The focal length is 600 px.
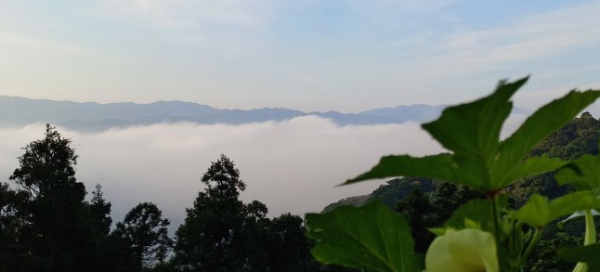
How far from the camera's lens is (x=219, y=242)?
574 inches

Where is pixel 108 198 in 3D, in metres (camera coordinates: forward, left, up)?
(17.32, 5.45, -1.77)

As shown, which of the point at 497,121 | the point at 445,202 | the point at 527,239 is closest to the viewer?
the point at 497,121

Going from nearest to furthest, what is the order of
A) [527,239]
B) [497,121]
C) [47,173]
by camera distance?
[497,121], [527,239], [47,173]

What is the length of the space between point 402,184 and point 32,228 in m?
11.2

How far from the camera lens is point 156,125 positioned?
78.7 metres

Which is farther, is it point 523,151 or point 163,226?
point 163,226

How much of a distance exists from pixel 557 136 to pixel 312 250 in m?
19.8

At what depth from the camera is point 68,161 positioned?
1531cm

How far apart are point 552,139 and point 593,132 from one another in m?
1.80

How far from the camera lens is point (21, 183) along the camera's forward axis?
14439mm

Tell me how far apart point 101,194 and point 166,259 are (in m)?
3.22

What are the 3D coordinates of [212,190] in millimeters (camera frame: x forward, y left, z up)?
(15604, 2264, -1420)

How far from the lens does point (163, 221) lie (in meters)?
16.5

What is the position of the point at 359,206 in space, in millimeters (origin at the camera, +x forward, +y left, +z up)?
(338, -34, -40)

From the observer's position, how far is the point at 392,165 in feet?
1.00

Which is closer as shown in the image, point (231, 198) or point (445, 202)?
point (445, 202)

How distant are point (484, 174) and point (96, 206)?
56.8 ft

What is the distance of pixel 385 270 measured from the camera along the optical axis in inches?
14.5

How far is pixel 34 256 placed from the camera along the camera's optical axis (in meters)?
13.4

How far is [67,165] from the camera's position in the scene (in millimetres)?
15288

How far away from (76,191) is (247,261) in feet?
14.6

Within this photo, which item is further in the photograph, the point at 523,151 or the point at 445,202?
the point at 445,202
